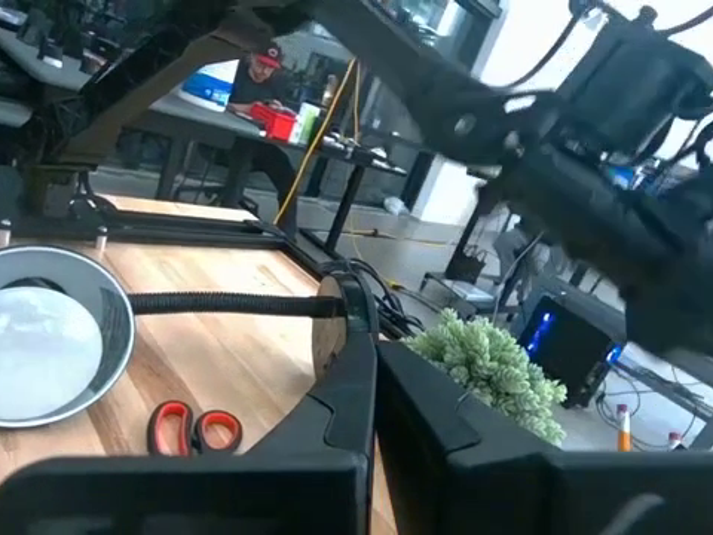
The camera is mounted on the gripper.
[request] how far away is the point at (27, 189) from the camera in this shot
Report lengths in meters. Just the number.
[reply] 0.547
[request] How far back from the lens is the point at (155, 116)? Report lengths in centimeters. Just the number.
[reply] 89.3
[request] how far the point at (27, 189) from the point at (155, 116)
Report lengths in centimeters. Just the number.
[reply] 39.7
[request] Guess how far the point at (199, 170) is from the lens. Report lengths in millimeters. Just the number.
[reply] 3167
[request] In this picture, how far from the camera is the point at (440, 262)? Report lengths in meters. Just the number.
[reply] 4.391
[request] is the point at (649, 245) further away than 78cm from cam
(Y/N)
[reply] N
